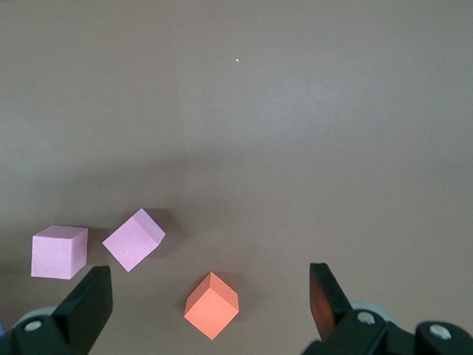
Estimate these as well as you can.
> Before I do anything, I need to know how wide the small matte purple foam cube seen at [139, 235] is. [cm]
7.5 cm
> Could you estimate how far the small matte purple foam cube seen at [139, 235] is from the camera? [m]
0.503 m
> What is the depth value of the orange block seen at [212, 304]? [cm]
50.8 cm
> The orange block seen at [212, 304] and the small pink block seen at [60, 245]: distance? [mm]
247 mm
